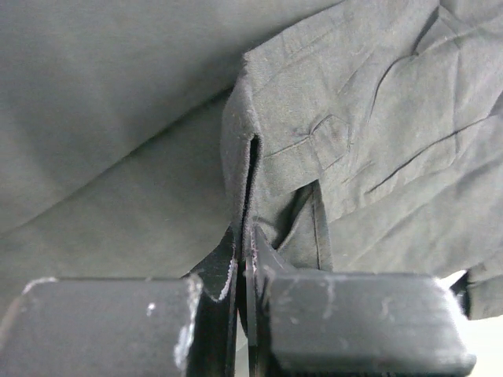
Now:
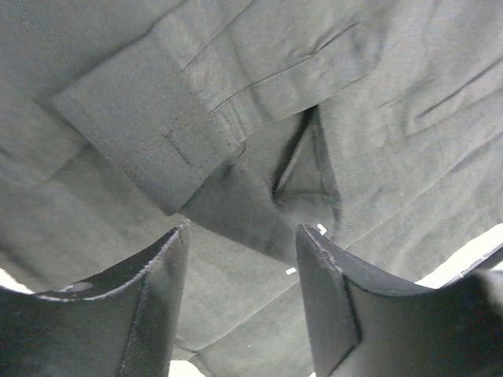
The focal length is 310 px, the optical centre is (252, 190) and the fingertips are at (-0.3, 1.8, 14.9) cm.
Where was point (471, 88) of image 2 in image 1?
[403, 173]
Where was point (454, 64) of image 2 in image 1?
[386, 153]
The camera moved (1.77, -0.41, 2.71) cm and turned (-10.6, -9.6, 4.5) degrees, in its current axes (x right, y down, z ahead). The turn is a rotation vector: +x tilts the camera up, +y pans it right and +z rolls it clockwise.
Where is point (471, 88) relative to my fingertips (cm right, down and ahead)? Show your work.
Same point in image 1: (403, 173)
Lens distortion: small
With the camera's turn undone = (403, 173) rotated by (10.6, 9.6, -4.5) degrees = (476, 93)
Parallax in x = 476 - 471 = 5 px, too small to triangulate
Estimated depth ≈ 21.8 cm
Right of the camera ≈ 15.7 cm
Down from the camera ≈ -7.3 cm
Offset = (right, down, depth) - fingertips = (15.7, -7.3, 21.8) - (-0.3, 1.8, 14.9) = (16.0, -9.1, 6.9) cm
Between the fingers? no
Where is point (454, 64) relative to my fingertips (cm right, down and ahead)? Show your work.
Same point in image 1: (386, 153)
Lens distortion: small
With the camera's turn undone = (386, 153) rotated by (10.6, 9.6, -4.5) degrees = (455, 72)
Parallax in y = 72 - 64 = 8 px, too small to triangulate
Estimated depth ≈ 20.5 cm
Right of the camera ≈ 13.6 cm
Down from the camera ≈ -8.5 cm
Offset = (right, down, depth) - fingertips = (13.6, -8.5, 20.5) - (-0.3, 1.8, 14.9) = (13.9, -10.3, 5.6) cm
Between the fingers? no
